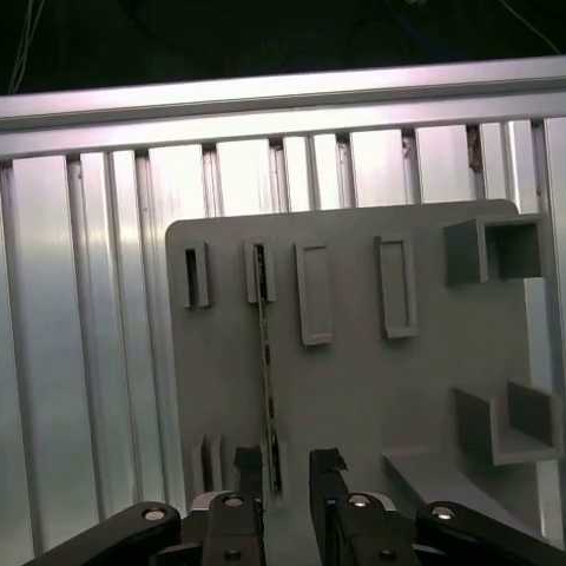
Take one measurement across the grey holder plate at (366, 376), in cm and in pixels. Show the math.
Real size ≈ 20.6 cm
Edges: (178, 397), (527, 372)
Size in the image = √((527 − 178)² + (397 − 372)²) = 350 px
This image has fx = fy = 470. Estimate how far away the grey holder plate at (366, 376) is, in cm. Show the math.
Distance from the camera = focal length × real size ÷ size in the image = 470 × 20.6 ÷ 350 = 27.7 cm
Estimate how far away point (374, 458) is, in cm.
27.0
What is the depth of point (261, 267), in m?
0.250
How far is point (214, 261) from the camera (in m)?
0.268
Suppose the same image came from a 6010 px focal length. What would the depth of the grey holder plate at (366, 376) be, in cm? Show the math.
Distance from the camera = focal length × real size ÷ size in the image = 6010 × 20.6 ÷ 350 = 353.7 cm
